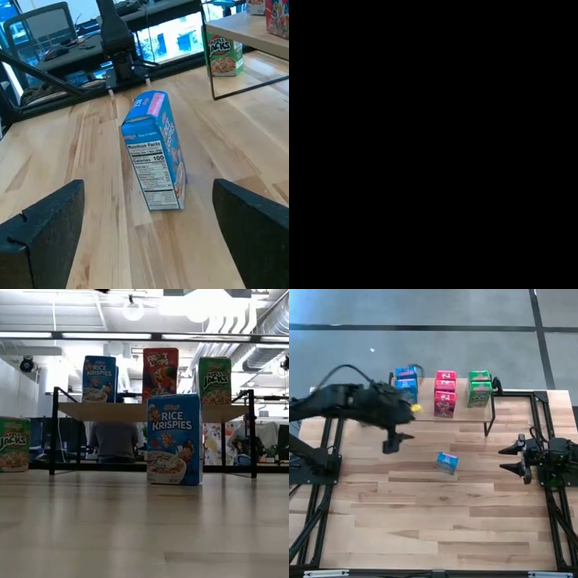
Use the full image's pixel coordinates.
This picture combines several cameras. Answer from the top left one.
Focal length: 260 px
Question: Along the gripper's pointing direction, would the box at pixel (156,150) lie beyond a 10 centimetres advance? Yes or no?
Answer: yes

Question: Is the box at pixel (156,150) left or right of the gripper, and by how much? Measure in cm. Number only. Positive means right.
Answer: 1.9

